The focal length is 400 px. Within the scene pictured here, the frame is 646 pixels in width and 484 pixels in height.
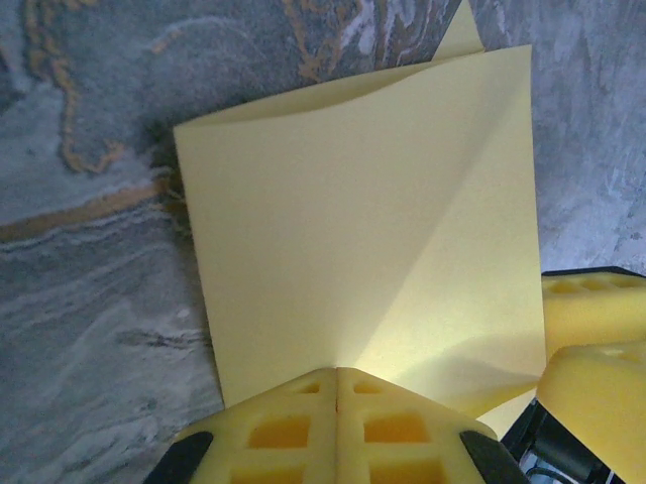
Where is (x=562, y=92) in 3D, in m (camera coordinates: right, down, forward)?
(0.089, -0.057, 0.149)

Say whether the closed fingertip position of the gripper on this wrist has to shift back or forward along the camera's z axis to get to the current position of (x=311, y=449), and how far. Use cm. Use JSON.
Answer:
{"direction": "back", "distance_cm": 3.4}

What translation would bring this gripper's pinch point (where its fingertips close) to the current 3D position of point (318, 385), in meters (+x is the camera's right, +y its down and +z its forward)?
(-0.003, -0.006, -0.013)

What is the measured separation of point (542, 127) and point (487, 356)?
3.41 inches

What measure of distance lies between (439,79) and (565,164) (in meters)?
0.142

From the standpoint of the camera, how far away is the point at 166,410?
6.1 centimetres

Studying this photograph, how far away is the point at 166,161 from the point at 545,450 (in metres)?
0.457

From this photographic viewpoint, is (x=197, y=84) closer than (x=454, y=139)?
Yes

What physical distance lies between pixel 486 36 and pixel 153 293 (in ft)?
0.302

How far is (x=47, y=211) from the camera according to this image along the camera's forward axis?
0.133 feet

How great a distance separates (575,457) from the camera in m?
0.364

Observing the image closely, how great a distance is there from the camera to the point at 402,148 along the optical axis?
77 mm

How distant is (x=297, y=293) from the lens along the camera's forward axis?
0.070 m

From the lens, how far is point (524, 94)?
0.105m

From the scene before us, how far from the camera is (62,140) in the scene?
0.039 m

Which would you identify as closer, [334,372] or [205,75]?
[205,75]

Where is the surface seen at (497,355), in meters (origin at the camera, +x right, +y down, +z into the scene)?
(0.052, 0.035, 0.121)

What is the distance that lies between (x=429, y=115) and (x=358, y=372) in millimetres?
56

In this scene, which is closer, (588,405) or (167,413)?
(167,413)

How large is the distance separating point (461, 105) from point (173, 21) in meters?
0.064

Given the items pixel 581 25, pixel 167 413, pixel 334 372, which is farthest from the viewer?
pixel 581 25

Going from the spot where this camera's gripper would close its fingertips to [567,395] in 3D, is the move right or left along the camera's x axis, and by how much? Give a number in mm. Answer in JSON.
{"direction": "right", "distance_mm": 56}

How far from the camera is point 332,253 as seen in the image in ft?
0.239

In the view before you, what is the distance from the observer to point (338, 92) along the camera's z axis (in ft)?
0.207

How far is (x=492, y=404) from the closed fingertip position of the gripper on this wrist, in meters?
0.059

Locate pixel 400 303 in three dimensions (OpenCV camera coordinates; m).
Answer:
(0.017, 0.014, 0.095)

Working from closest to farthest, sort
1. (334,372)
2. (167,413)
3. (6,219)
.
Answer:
(6,219), (167,413), (334,372)
